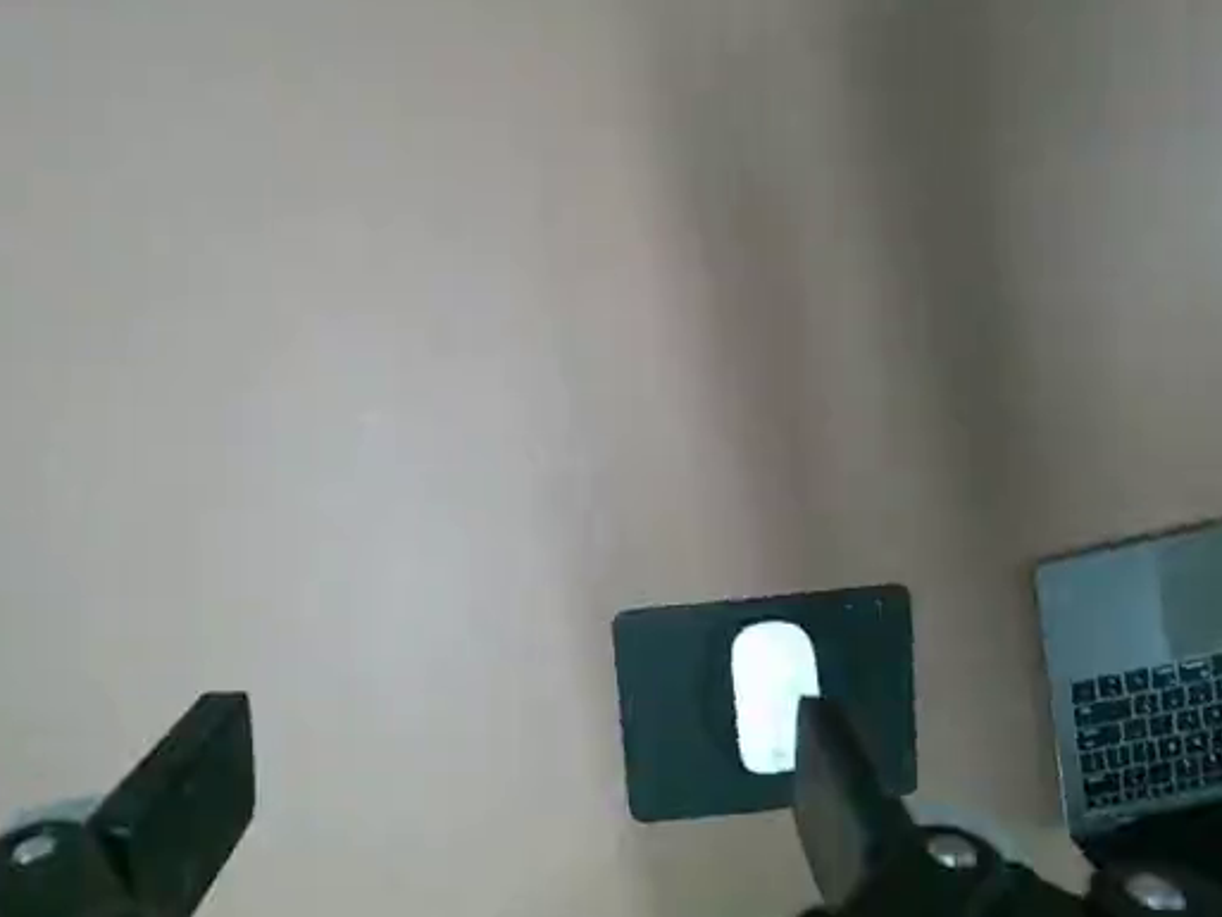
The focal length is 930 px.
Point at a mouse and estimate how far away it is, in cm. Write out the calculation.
Pixel: (775, 670)
Endpoints: (734, 701), (817, 693)
Apparent size = √((817 - 734)² + (701 - 693)²) = 83 px
True size ≈ 5.8 cm
Depth = focal length · true size / apparent size = 930 · 5.8 / 83 = 65.0 cm
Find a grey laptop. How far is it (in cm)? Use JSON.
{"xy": [1187, 639], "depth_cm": 64.1}
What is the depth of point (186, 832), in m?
0.118
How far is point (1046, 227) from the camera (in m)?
0.597
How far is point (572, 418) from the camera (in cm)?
61.5
